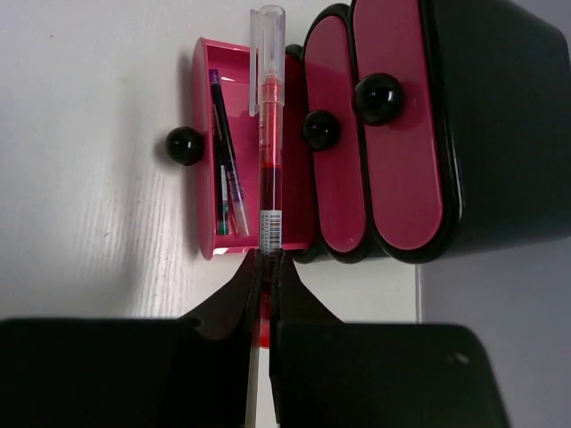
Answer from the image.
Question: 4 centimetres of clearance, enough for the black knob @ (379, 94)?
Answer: yes

